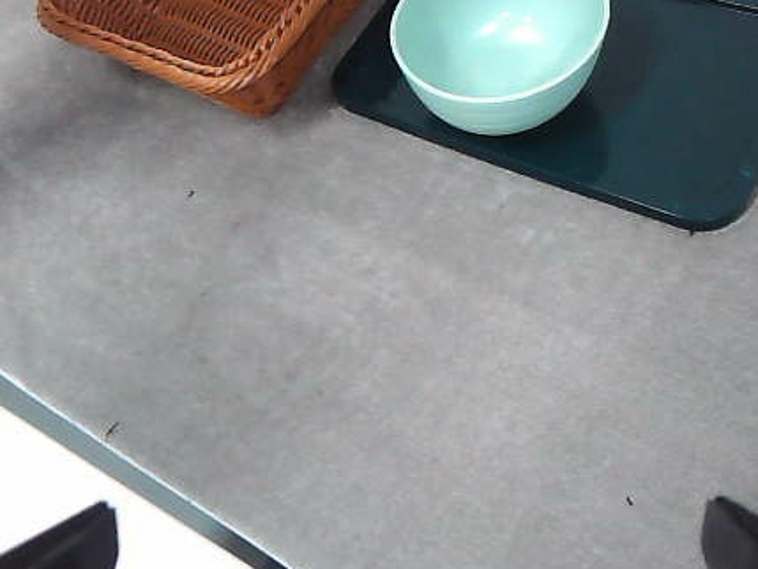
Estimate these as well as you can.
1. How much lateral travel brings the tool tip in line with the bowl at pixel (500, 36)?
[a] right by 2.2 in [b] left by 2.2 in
a
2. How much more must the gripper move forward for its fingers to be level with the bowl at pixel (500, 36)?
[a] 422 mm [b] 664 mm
a
